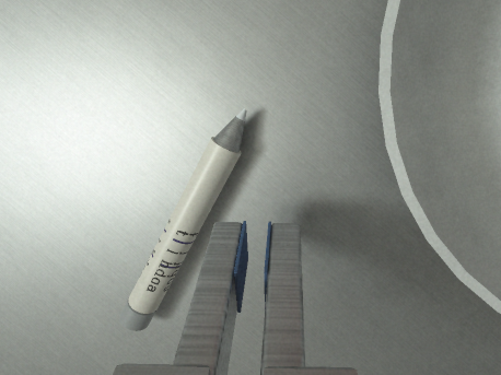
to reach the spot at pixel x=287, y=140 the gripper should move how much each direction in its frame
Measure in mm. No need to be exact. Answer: right: 10 mm, then up: 22 mm, then forward: 38 mm
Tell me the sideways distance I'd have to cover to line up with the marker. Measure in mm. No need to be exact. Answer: left: 33 mm
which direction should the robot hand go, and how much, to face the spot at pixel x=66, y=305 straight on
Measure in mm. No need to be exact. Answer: left: 102 mm, then down: 61 mm
